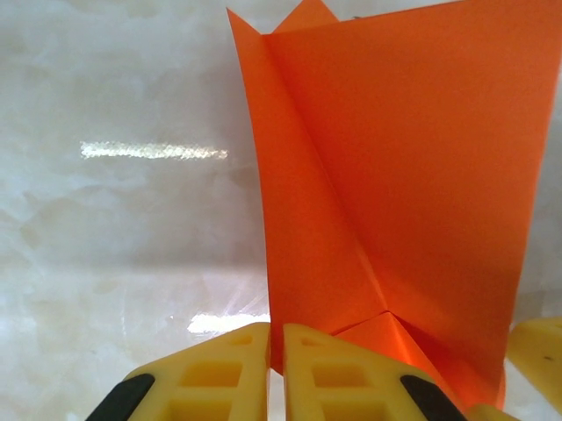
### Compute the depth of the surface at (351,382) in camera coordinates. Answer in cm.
7.1 cm

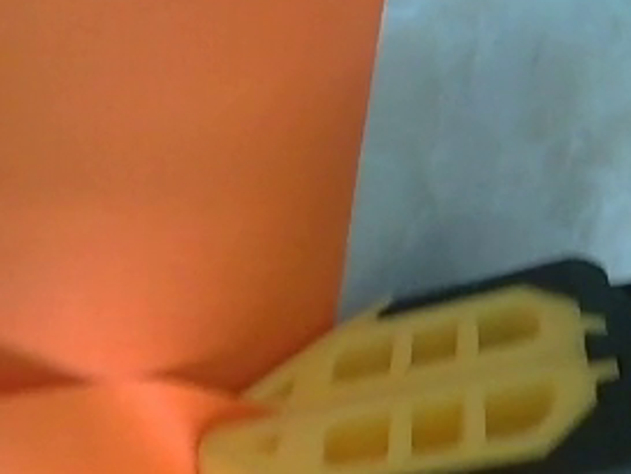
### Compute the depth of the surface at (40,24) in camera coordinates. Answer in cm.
12.0 cm

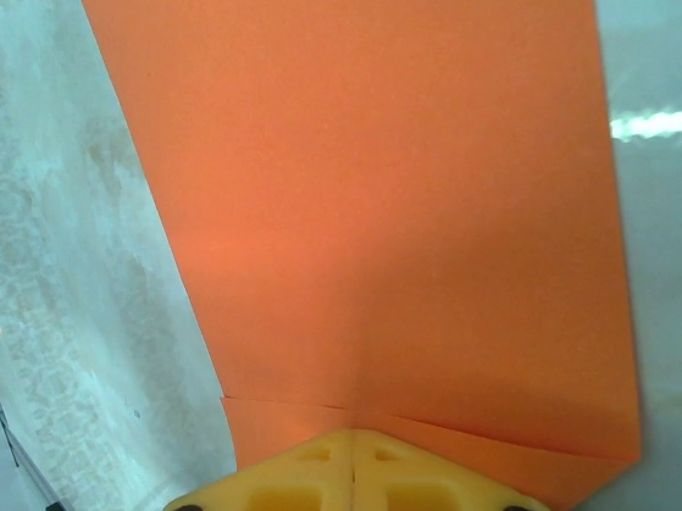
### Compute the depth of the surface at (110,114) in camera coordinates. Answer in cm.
13.4 cm

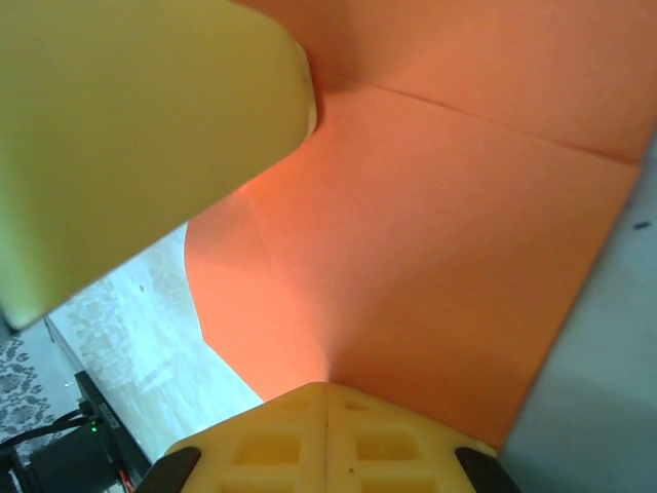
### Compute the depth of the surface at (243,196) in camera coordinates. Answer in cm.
9.5 cm

